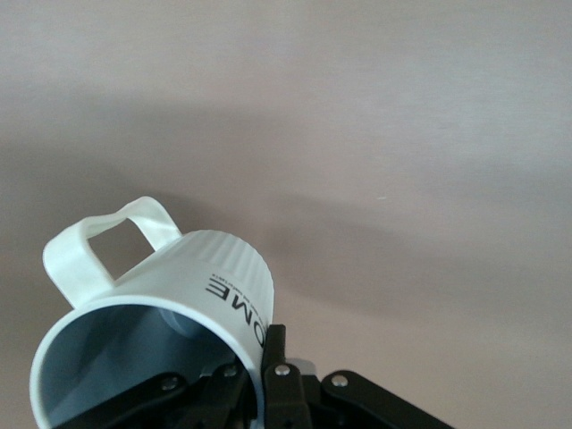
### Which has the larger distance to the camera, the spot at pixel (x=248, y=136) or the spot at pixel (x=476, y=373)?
spot at pixel (x=476, y=373)

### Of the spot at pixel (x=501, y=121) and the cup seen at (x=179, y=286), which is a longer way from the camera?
spot at pixel (x=501, y=121)

